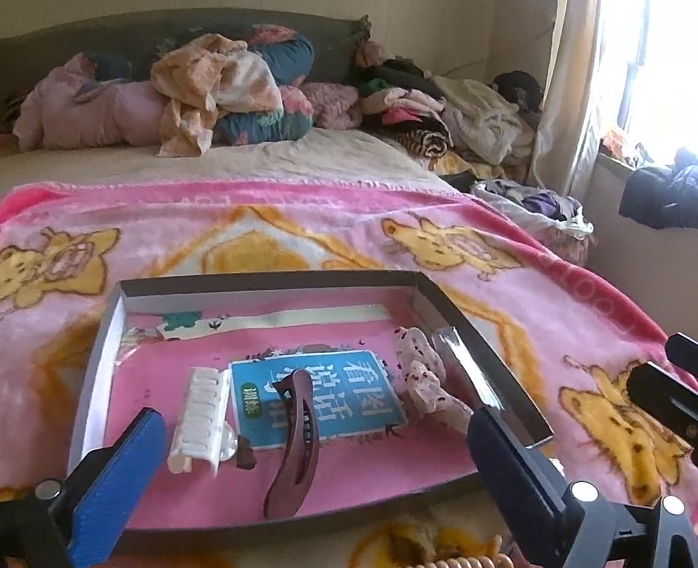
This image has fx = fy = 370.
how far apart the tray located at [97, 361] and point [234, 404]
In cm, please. ~10.5 centimetres.
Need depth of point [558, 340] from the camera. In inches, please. ~15.2 inches.
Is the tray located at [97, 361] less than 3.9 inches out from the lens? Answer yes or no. No.
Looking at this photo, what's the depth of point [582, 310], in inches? ~18.0 inches.
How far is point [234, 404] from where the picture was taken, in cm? ~24.5 centimetres.
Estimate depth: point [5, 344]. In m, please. ~0.228 metres.
